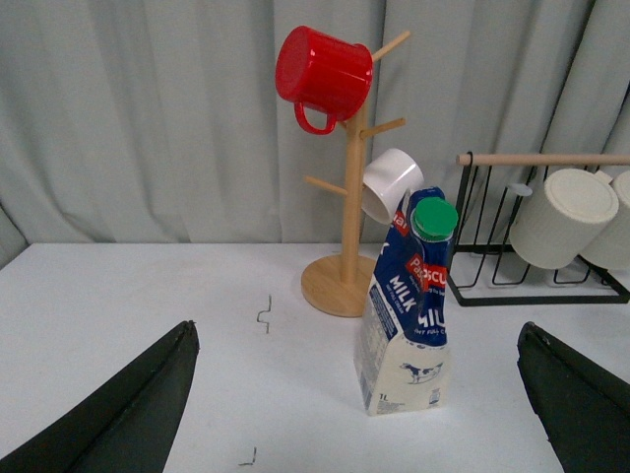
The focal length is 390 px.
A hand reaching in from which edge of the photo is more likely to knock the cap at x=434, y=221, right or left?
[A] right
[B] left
A
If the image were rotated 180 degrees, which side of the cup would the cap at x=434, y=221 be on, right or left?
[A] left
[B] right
A
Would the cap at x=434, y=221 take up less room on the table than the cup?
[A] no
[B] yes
B
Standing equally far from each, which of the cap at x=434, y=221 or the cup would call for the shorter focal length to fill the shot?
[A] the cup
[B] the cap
A
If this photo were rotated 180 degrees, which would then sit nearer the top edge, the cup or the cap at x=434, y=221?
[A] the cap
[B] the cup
A
